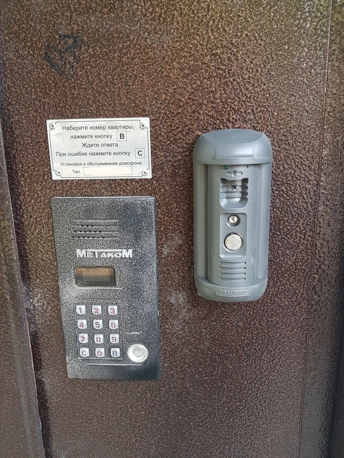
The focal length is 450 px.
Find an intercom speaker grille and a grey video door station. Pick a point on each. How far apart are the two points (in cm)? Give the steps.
Intercom speaker grille: at (95, 229), depth ≈ 50.4 cm
Grey video door station: at (232, 214), depth ≈ 46.0 cm
Gap in the image plane ≈ 14.6 cm
Depth gap = 50.4 − 46.0 = 4.4 cm
Total distance = √(gap in the image plane² + depth gap²) = √(14.6² + 4.4²) = 15.2 cm
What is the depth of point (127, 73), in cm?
47.7
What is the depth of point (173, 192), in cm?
49.9
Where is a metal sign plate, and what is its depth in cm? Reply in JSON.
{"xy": [100, 148], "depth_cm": 49.0}
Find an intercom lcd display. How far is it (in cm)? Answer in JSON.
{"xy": [94, 276], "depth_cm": 51.4}
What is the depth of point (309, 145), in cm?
48.7
